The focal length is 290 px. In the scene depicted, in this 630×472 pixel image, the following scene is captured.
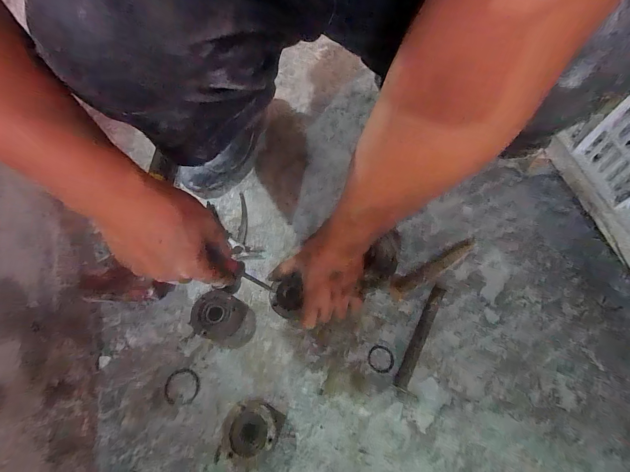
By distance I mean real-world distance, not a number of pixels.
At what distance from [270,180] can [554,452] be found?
544mm

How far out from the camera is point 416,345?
1.318ft

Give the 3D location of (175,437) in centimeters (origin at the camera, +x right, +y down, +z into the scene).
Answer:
(-17.9, 25.9, 36.9)

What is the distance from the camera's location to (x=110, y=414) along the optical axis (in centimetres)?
38.0

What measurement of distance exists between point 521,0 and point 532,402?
0.434 m

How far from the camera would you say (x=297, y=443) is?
363mm

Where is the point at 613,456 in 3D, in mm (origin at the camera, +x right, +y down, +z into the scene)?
(338, 250, 325)

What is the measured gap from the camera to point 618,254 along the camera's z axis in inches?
14.72

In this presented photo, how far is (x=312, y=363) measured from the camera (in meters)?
0.402

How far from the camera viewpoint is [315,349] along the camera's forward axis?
40.9 cm

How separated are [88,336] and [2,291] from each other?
11.4 cm

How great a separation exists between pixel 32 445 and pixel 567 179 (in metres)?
0.769

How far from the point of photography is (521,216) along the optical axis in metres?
0.470

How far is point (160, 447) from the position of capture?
0.365m

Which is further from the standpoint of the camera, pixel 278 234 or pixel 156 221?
pixel 278 234

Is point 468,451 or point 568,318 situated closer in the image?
point 468,451

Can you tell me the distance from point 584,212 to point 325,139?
42.4 cm

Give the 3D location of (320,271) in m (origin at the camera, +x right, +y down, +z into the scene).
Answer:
(0.007, 0.047, 0.373)

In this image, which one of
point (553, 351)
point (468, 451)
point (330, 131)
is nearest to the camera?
point (468, 451)

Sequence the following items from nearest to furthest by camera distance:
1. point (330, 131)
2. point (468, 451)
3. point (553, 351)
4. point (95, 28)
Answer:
point (95, 28)
point (468, 451)
point (553, 351)
point (330, 131)

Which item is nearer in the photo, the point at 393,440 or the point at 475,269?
the point at 393,440

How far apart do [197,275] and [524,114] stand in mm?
278

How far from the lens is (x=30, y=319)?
1.230 feet
